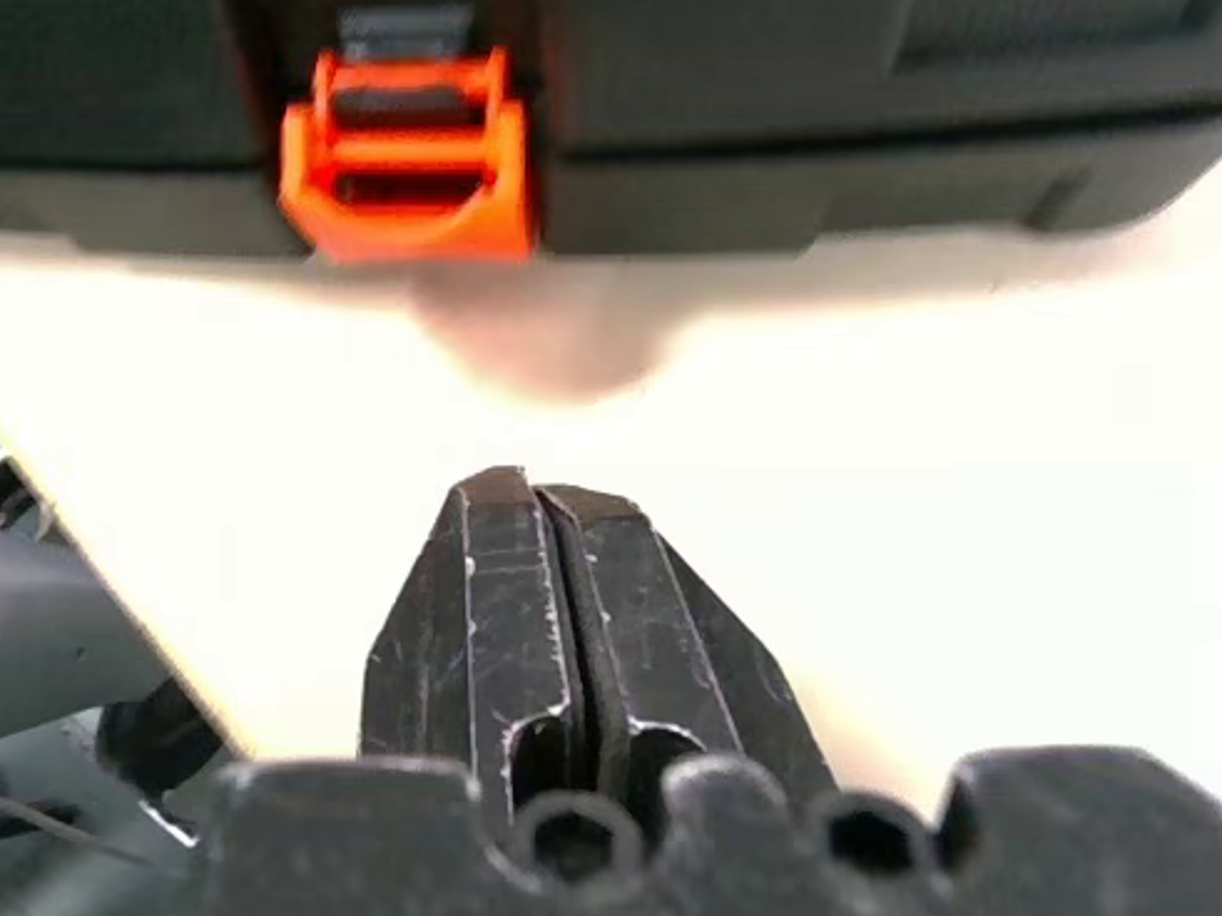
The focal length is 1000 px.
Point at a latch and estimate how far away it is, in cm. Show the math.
Position in the image: (409, 148)
Edge pixels: (278, 160), (530, 153)
Size in the image = √((530 − 278)² + (160 − 153)²) = 252 px
Actual size ≈ 2.9 cm
Distance = focal length × actual size / size in the image = 1000 × 2.9 / 252 = 11.5 cm
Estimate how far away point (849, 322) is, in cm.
13.8
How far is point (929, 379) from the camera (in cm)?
13.4
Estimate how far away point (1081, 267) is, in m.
0.14
